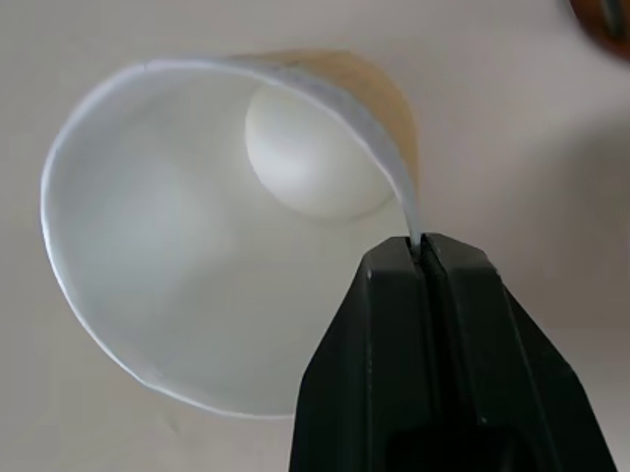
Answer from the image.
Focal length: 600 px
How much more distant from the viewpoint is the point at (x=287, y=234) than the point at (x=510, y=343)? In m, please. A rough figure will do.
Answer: 0.11
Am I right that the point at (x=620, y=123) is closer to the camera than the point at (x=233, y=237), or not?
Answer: No.
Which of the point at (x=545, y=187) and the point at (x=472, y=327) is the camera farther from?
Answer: point at (x=545, y=187)
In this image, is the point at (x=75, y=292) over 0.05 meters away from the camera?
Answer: Yes.
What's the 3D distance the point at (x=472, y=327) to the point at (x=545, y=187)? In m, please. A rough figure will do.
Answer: 0.21
